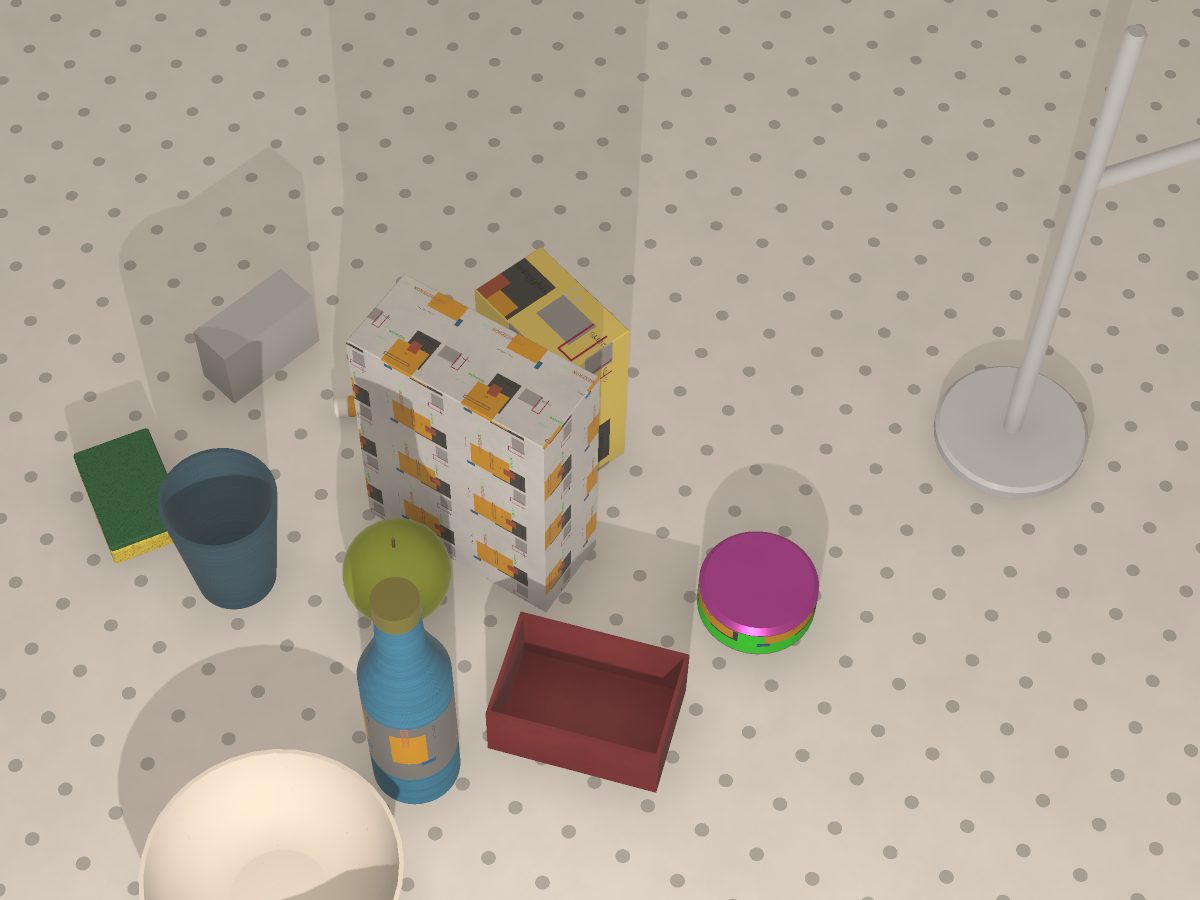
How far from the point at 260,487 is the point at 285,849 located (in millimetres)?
250

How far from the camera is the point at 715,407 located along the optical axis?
1.643 meters

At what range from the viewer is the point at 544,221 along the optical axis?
5.705 ft

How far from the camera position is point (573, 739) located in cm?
143.5

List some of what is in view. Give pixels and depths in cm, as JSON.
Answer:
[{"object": "cup", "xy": [221, 515], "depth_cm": 154.1}, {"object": "box", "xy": [478, 439], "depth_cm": 140.4}]

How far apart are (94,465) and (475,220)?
1.213 ft

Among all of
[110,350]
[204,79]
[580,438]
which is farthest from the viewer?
[204,79]

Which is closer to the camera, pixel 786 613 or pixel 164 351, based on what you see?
pixel 786 613

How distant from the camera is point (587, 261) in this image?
1.717 metres

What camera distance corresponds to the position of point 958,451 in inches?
63.28

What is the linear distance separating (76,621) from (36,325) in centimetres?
26.8

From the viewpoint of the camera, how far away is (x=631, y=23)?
1860mm

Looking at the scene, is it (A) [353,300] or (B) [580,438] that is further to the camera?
(A) [353,300]

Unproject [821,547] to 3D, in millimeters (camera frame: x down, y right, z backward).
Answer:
(71, 162, -1577)

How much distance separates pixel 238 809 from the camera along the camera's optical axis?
143.7cm

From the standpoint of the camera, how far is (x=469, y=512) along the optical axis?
1492 mm

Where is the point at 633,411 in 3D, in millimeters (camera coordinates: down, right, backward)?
(-29, 25, -1640)

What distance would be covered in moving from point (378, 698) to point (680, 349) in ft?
1.474
